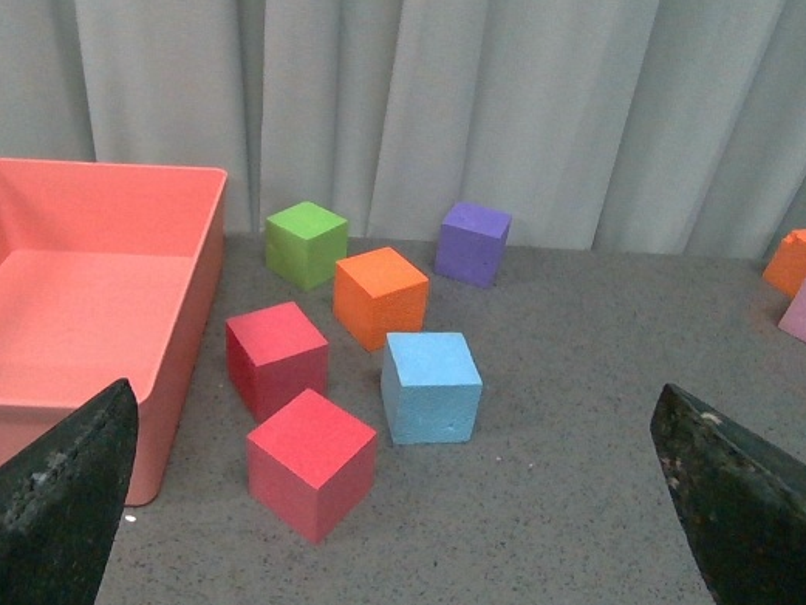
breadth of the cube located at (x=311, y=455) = 84 mm.
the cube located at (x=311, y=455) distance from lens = 375 mm.
